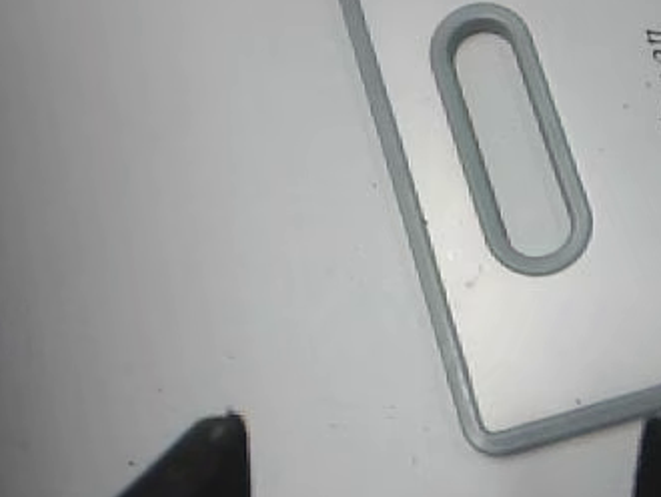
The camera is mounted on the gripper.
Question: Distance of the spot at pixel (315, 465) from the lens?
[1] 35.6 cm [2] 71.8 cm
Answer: 1

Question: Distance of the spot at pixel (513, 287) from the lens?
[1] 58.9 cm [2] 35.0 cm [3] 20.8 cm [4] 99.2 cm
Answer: 2

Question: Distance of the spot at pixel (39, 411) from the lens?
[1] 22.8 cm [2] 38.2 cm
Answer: 2

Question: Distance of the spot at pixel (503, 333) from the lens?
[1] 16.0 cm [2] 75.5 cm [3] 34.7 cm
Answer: 3

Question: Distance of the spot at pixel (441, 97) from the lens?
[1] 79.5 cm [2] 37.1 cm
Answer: 2

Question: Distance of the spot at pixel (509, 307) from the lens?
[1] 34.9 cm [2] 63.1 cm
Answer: 1

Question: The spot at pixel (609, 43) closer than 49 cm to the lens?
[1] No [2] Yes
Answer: 2

